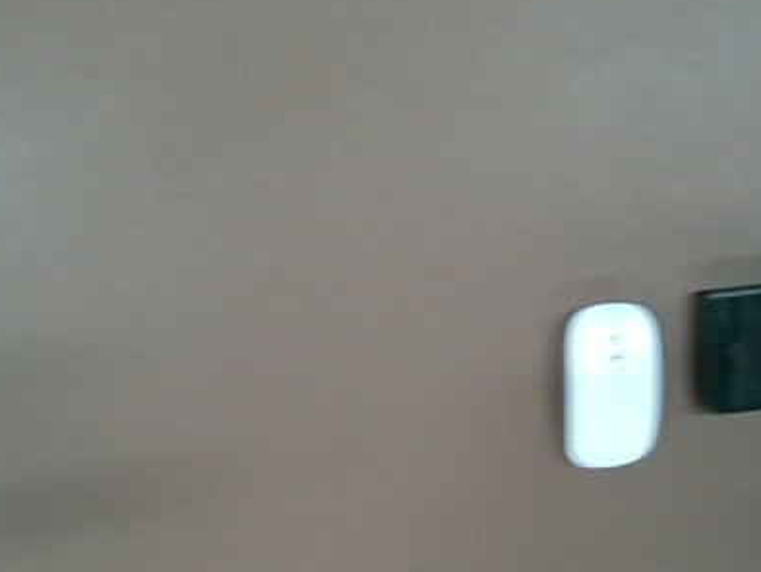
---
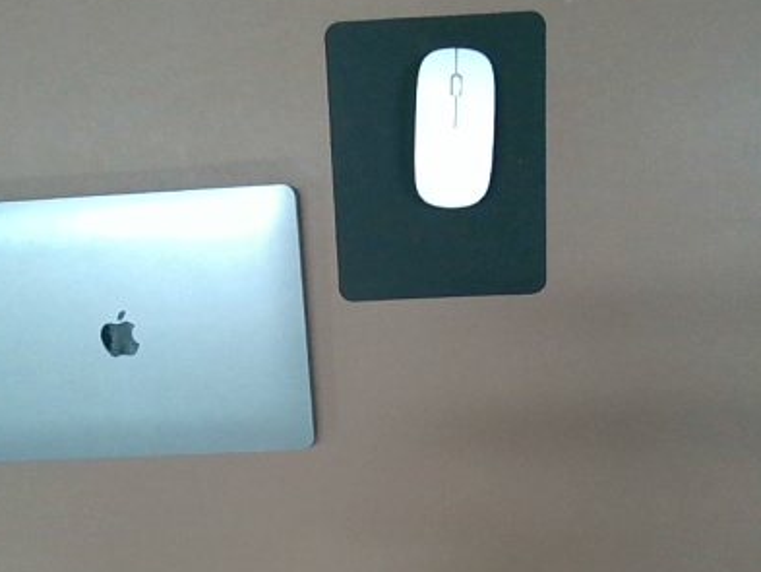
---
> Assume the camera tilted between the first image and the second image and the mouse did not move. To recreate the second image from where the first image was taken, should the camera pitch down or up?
Down
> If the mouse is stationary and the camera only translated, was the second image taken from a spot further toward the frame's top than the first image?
No
